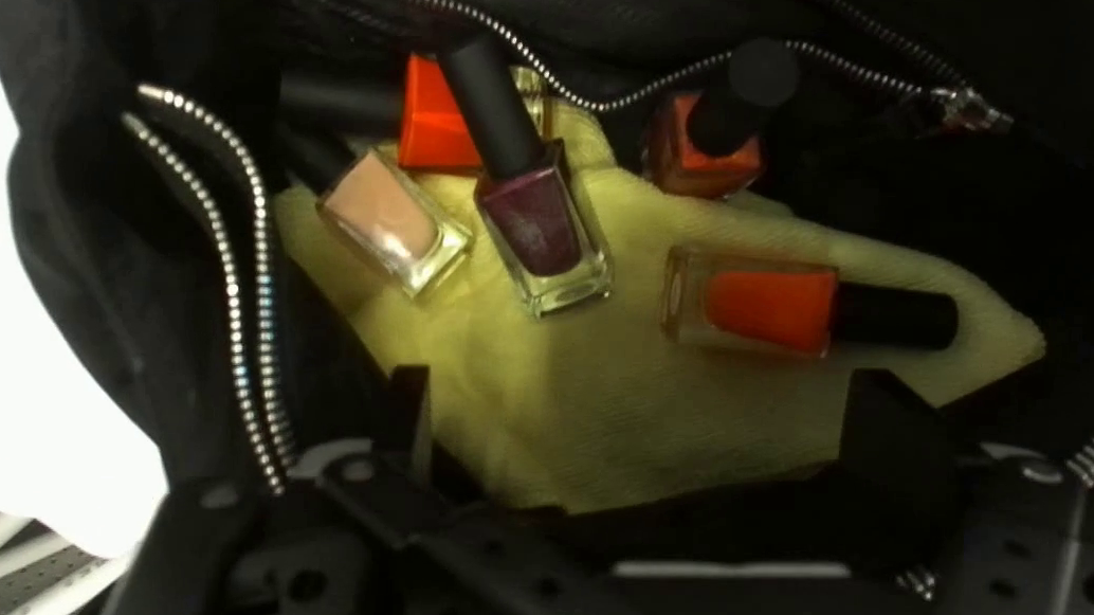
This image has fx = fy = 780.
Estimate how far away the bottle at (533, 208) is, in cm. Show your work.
Actual size ≈ 7.8 cm
Edge pixels: (466, 42), (572, 304)
Size in pixels = √((572 − 466)² + (304 − 42)²) = 283 px
Depth = focal length × actual size ÷ size in pixels = 780 × 7.8 ÷ 283 = 21.5 cm
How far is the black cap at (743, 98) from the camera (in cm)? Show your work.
Actual size ≈ 1.7 cm
Edge pixels: (718, 75), (768, 121)
Size in pixels = √((768 − 718)² + (121 − 75)²) = 68 px
Depth = focal length × actual size ÷ size in pixels = 780 × 1.7 ÷ 68 = 19.5 cm
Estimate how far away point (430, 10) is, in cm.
20.6
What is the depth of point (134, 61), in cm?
16.4
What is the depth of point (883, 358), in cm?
23.5
